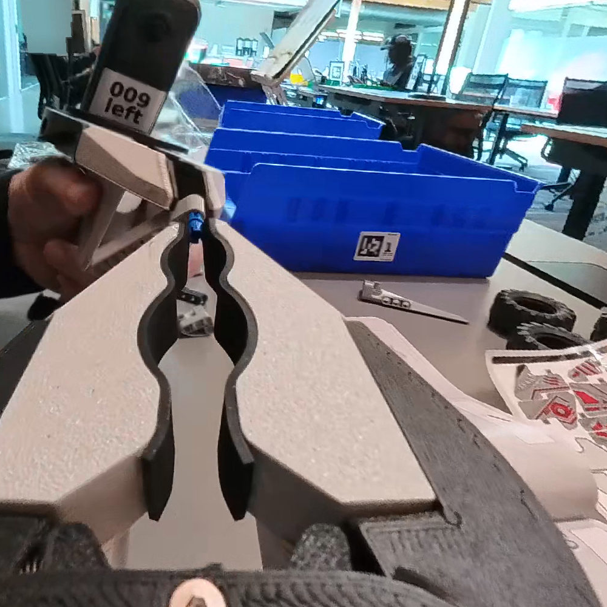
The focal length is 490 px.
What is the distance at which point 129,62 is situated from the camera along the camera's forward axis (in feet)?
0.824

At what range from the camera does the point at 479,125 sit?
365.6cm

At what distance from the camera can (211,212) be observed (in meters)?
0.166

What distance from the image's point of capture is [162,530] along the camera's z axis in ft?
0.652

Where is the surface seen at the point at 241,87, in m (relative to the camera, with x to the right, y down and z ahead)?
(-0.207, -0.693, 1.514)

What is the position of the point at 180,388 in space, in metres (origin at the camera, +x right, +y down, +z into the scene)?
(-0.074, 0.049, 0.282)

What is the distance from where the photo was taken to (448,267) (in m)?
0.528

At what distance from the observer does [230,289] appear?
0.336 ft

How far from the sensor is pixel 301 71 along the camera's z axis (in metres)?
4.711

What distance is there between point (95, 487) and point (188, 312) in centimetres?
29.0

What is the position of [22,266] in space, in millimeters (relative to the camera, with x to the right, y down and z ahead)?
(-168, -22, 262)

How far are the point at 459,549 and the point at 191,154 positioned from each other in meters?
0.853

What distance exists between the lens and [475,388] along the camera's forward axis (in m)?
0.351

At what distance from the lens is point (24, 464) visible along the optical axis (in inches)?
2.47
